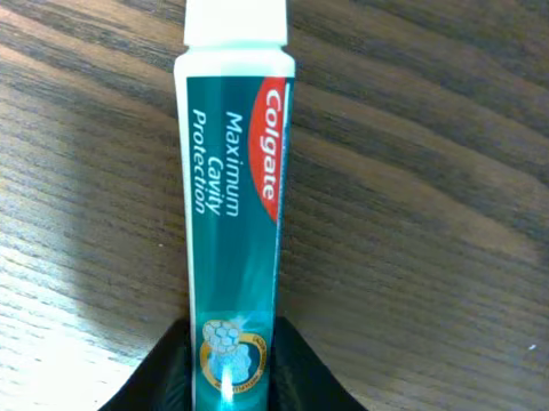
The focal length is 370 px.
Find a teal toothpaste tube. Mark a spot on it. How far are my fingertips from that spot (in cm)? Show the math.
Where the fingertips would meet: pixel (219, 337), depth ≈ 9.5 cm
Teal toothpaste tube: pixel (235, 69), depth ≈ 6.1 cm
Forward = object depth − fingertip depth = 6.1 − 9.5 = -3.4 cm
Right of the fingertips ≈ 0.3 cm
Down from the fingertips ≈ -5.7 cm
Total distance = √(forward² + right² + down²) = √((-3.4)² + 0.3² + (-5.7)²) = 6.6 cm
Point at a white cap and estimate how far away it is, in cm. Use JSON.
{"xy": [224, 22], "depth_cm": 6.3}
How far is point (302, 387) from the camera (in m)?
0.061
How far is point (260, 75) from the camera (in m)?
0.062
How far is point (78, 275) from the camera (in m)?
0.096
